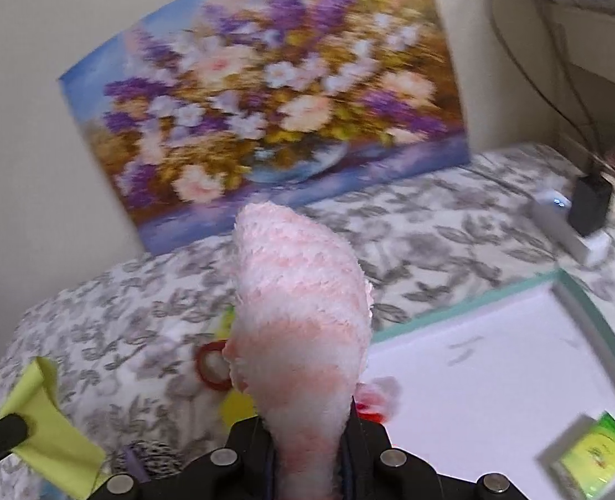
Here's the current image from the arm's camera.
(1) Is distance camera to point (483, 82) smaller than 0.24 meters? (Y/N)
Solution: N
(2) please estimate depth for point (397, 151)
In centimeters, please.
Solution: 51.4 centimeters
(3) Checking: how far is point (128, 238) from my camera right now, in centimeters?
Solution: 64.0 centimeters
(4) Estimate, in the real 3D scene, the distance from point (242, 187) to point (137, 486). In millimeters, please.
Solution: 513 millimeters
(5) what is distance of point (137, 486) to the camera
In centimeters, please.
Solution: 5.7 centimeters
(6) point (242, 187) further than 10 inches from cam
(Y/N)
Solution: Y
